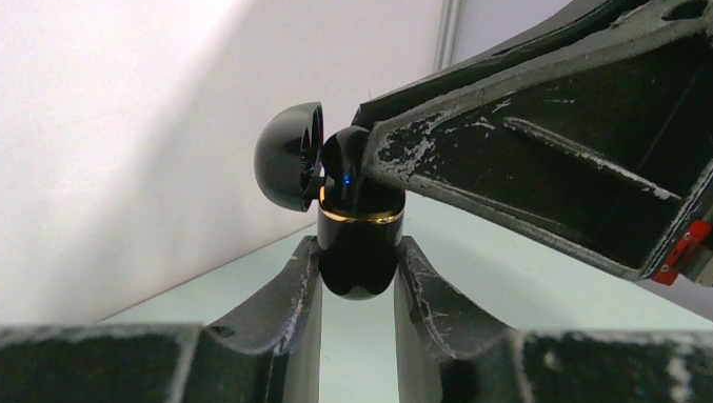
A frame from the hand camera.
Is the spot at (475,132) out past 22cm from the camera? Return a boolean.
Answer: false
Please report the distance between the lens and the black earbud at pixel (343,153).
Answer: ~11.3cm
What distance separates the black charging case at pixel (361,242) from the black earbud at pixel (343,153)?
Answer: ~2.4cm
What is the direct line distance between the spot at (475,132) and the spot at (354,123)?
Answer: ~3.4cm
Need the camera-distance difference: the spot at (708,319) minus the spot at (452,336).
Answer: ~64.6cm
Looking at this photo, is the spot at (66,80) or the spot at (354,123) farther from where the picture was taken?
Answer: the spot at (66,80)
